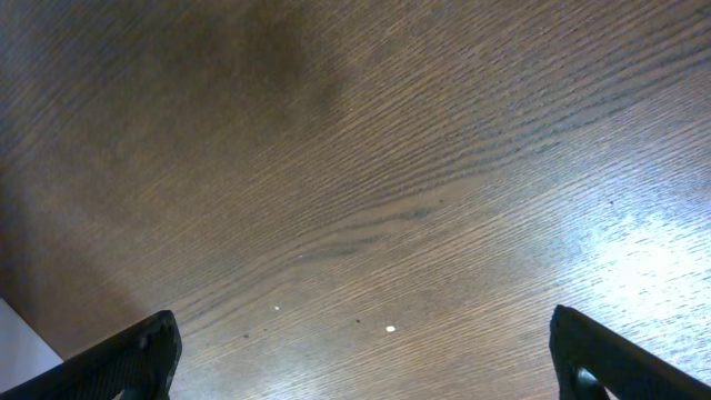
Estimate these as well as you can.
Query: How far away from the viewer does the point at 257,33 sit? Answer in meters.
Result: Its depth is about 0.200 m.
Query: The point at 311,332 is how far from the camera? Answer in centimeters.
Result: 25.3 cm, roughly.
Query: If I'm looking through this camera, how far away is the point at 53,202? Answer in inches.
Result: About 10.3 in from the camera.
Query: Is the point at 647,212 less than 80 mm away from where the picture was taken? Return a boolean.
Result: False
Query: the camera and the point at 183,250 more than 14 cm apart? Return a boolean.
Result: True
